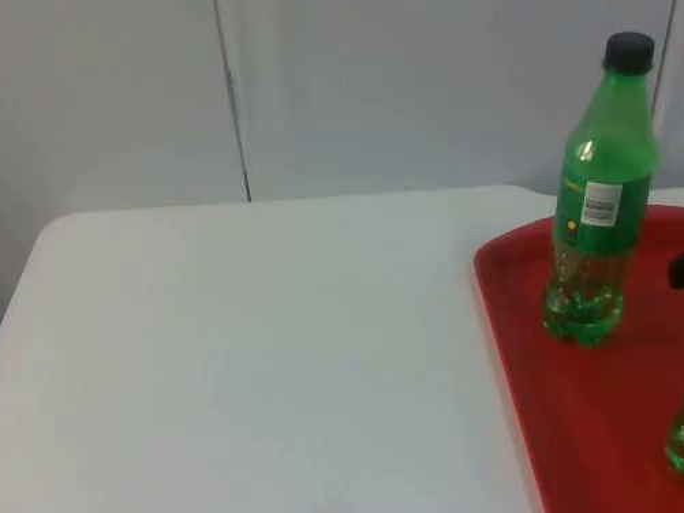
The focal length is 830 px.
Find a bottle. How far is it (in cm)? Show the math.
Pixel: (609, 163)
Edges: (561, 177), (646, 197)
Apparent size = √((646 - 561)² + (197 - 177)²) = 87 px
Physical size ≈ 5.8 cm
Distance from the camera = focal length × physical size / apparent size = 830 × 5.8 / 87 = 55.3 cm
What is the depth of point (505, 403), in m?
0.630
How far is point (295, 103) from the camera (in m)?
0.787
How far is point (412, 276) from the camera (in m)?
0.753
